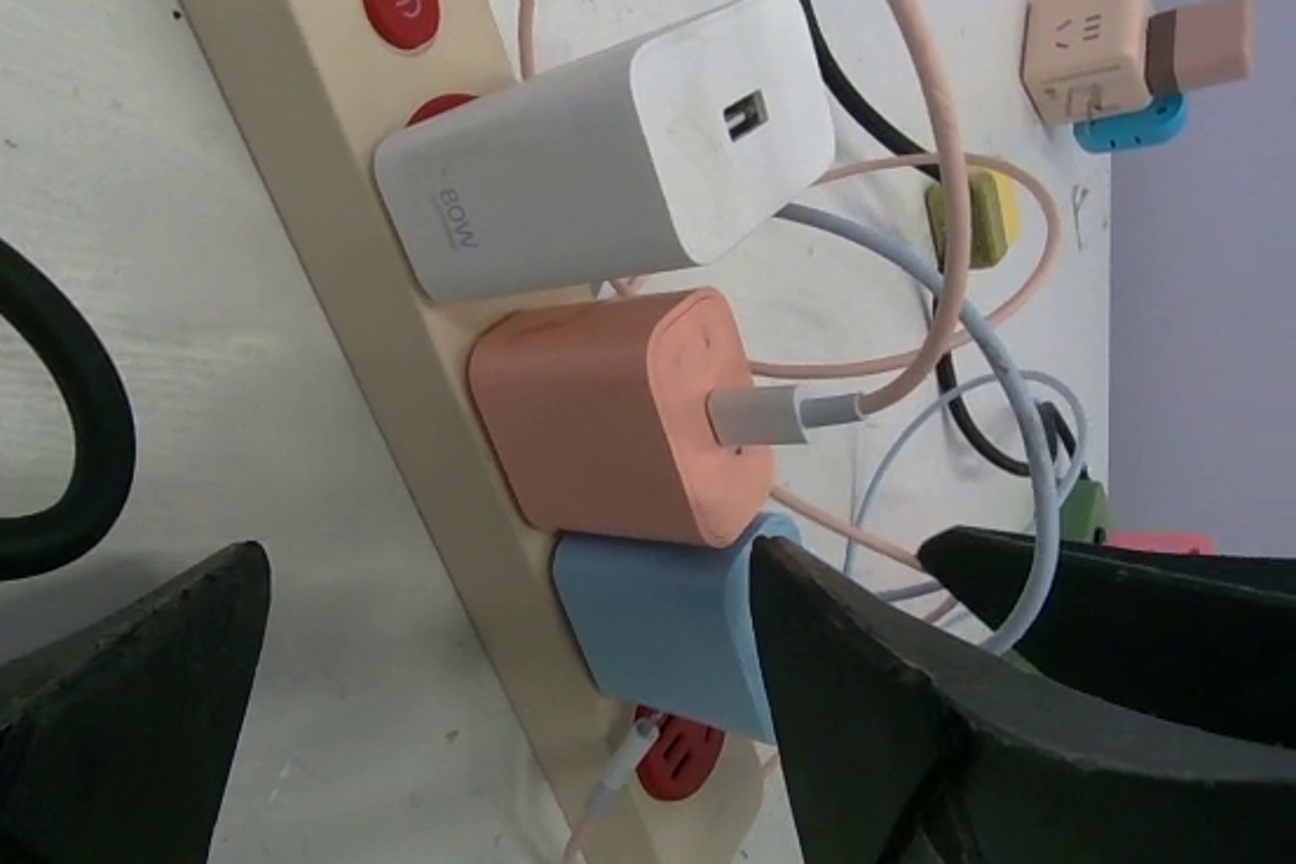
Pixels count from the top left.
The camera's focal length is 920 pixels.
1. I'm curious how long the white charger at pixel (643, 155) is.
7.5 centimetres
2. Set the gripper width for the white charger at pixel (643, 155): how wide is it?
3.0 centimetres
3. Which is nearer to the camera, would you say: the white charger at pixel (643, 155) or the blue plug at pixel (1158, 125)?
the white charger
